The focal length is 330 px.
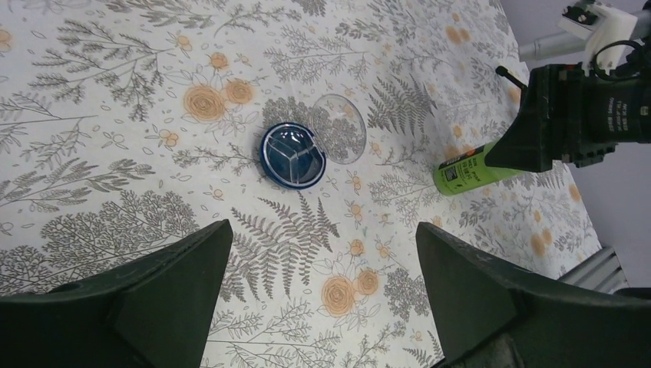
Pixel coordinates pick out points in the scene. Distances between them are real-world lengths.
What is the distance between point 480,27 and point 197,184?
66.1 centimetres

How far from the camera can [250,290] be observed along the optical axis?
0.984ft

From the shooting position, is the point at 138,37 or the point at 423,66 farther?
the point at 423,66

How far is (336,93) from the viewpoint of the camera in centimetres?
42.1

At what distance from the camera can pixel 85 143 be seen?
26.6cm

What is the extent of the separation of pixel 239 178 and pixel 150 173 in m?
0.077

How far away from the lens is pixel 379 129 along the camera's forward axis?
0.441m

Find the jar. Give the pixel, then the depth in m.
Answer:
(292, 156), 0.353 m

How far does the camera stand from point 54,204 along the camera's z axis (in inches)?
9.65

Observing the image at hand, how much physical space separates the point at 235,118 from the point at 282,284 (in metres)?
0.174

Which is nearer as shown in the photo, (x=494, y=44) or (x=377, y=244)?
(x=377, y=244)

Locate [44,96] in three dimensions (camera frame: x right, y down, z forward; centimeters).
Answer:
(-22.6, -7.3, 26.1)

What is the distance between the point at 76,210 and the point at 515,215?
1.931ft

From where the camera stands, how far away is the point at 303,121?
38.3cm

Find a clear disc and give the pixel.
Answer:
[340,127]

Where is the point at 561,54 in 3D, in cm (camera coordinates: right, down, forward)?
(33.0, -18.8, 45.9)

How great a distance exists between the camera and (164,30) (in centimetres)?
32.7

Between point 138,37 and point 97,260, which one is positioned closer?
point 97,260

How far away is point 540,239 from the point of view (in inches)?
22.29
